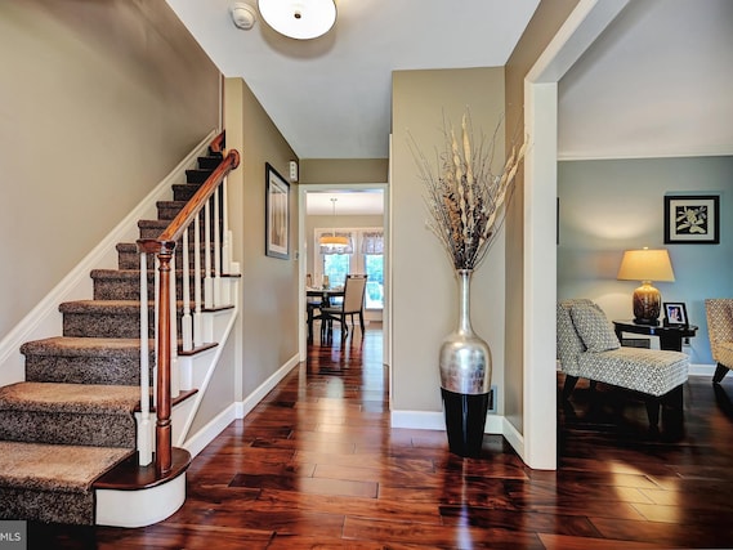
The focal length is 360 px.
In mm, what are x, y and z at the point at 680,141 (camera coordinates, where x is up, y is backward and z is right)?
(1335, -3727, 3119)

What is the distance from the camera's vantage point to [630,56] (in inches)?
90.4

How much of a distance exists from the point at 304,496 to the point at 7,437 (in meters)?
1.35

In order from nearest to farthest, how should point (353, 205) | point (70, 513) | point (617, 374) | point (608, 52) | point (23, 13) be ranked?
point (70, 513)
point (23, 13)
point (608, 52)
point (617, 374)
point (353, 205)

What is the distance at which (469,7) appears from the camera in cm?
182

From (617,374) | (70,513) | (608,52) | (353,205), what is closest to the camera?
(70,513)

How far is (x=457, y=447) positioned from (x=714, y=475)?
1228mm

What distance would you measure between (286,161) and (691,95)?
3362 millimetres

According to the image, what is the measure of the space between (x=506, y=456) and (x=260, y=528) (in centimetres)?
134

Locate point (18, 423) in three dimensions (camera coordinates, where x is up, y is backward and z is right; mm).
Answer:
(-655, -1500, -1539)

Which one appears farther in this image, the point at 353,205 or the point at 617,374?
the point at 353,205

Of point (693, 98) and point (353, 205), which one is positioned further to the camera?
point (353, 205)

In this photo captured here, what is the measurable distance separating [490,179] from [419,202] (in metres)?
0.46

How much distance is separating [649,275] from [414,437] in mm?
2820

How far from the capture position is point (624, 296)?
3.99m

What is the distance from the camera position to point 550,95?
187 centimetres

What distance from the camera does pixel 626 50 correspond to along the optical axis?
2.24 meters

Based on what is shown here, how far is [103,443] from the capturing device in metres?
1.52

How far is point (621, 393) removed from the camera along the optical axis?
316 centimetres

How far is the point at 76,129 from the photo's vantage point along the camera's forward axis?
2134mm

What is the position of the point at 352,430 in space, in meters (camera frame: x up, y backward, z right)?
(-1.00, -2.28, -0.10)

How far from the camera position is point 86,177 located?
7.24ft

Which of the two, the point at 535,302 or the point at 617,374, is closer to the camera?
the point at 535,302
